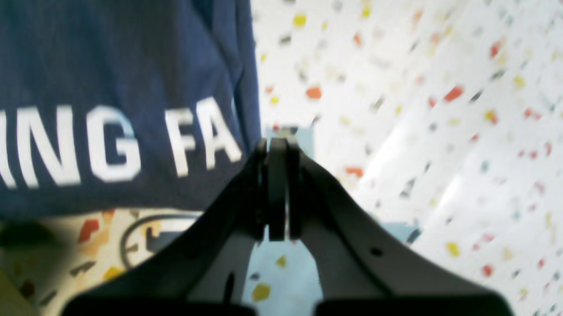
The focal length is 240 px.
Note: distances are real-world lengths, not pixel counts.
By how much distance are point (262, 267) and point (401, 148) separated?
0.13 meters

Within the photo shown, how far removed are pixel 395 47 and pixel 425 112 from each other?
2.30 inches

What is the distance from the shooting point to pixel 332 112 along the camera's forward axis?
18.0 cm

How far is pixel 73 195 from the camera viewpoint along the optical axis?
154mm

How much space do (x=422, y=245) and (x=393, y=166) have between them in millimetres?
59

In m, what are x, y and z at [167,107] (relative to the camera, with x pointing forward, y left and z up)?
(0.167, 0.080, 0.036)

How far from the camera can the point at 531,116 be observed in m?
0.19

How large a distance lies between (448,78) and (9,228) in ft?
1.08

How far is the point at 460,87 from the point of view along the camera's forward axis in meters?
0.19

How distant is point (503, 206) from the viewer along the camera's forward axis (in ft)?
0.59

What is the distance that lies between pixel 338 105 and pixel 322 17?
2.94 inches

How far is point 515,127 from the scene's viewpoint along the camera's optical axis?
0.626 feet

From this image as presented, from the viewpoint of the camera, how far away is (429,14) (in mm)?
202

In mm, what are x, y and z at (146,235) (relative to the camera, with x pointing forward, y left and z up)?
(155, 88, -49)

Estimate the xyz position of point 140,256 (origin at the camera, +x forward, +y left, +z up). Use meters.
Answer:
(0.152, 0.090, -0.062)

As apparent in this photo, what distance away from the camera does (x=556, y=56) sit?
207 mm

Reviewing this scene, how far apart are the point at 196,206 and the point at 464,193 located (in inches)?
7.61

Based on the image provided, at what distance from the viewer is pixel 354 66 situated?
188mm
